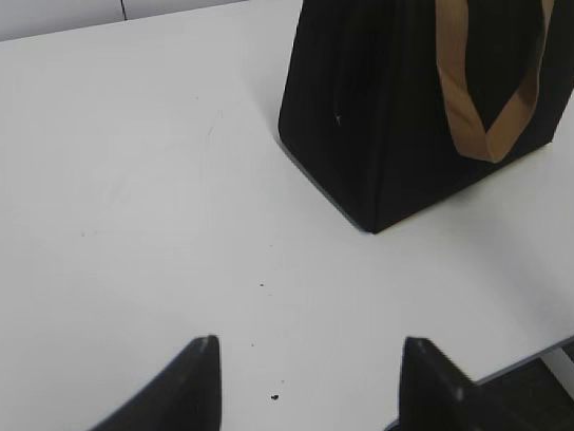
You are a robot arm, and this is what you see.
To line the gripper up with the bag at x=413, y=97, it needs to move 7 cm to the right.
In the gripper's forward direction, the gap from the tips to the bag at x=413, y=97 measures 25 cm.
Measured in the wrist cam image, the bag at x=413, y=97's vertical distance from the end effector's aim line is 4 cm up.
